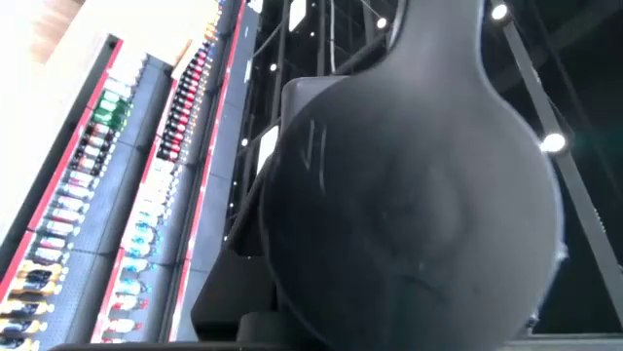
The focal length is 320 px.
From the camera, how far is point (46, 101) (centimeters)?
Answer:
That's 41.3 centimeters.
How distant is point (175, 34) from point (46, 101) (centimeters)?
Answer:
Looks like 42.6 centimeters.
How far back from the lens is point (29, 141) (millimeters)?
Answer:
Maybe 385 millimeters.
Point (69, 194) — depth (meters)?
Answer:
Maybe 1.966 meters.
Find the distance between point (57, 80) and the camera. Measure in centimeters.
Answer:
43.5 centimeters or so.
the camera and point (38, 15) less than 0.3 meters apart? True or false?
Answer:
false
